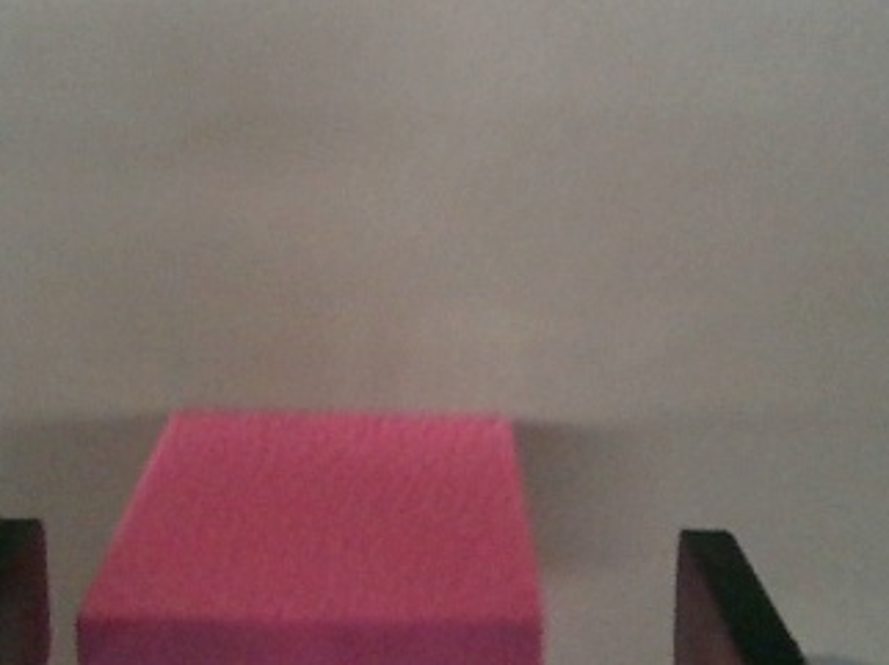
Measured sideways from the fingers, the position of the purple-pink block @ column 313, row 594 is 0.004 m to the left.
